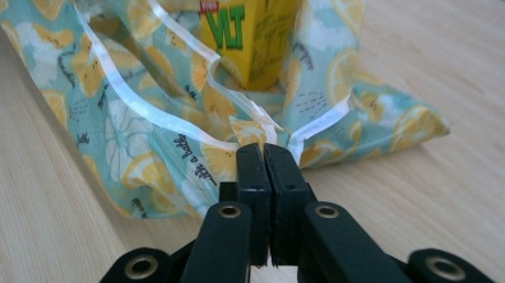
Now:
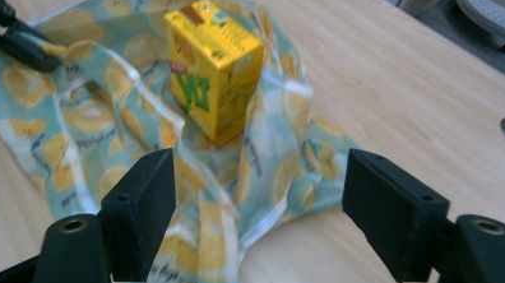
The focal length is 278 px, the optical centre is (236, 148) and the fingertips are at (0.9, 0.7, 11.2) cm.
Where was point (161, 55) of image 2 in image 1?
[187, 4]
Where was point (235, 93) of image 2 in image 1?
[270, 27]
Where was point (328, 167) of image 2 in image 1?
[372, 109]
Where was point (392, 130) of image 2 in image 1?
[437, 83]
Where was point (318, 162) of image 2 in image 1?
[361, 104]
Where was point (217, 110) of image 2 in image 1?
[252, 43]
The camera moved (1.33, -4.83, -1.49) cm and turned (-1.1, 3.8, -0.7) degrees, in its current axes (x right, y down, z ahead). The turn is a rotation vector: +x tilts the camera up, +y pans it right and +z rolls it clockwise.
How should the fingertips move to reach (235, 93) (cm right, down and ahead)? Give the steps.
Same point in image 1: (270, 27)
Lens distortion: small
With the camera's turn undone = (270, 27) rotated by (1.1, -3.8, 0.7) degrees = (253, 22)
Disparity in y = 22 - 93 = -71 px
Pixels from centre = 22 - 148 = -126 px
Depth = (focal length * move down - pixels from centre * move ahead) / disparity = (278 * (-4.83) - (-126) * (-1.49)) / (-71) = (-1342.74 - 187.74) / (-71) = -1530.48 / (-71) = 21.6 cm
Right of the camera = (x - centre x) * depth / focal length = (235 - 236) * 21.6 / 278 = -0.1 cm
Down from the camera = (y - centre y) * depth / focal length = (93 - 148) * 21.6 / 278 = -4.3 cm
Offset = (right, down, depth) - fingertips = (-0.1, -4.3, 21.6) - (0.9, 0.7, 11.2) = (-1.0, -5.0, 10.4) cm
Is that point where the fingertips would close? no
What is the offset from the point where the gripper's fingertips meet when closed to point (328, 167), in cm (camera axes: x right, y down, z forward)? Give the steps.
Same point in image 1: (372, 109)
Lens distortion: small
With the camera's turn undone = (372, 109) rotated by (1.1, -3.8, 0.7) degrees = (351, 106)
Disparity in y = 106 - 167 = -61 px
Pixels from centre = 106 - 148 = -42 px
Depth = (focal length * move down - pixels from centre * move ahead) / disparity = (278 * (-4.83) - (-42) * (-1.49)) / (-61) = (-1342.74 - 62.58) / (-61) = -1405.32 / (-61) = 23.0 cm
Right of the camera = (x - centre x) * depth / focal length = (328 - 236) * 23.0 / 278 = 7.6 cm
Down from the camera = (y - centre y) * depth / focal length = (167 - 148) * 23.0 / 278 = 1.6 cm
Offset = (right, down, depth) - fingertips = (7.6, 1.6, 23.0) - (0.9, 0.7, 11.2) = (6.7, 0.9, 11.8) cm
Is that point where the fingertips would close? no
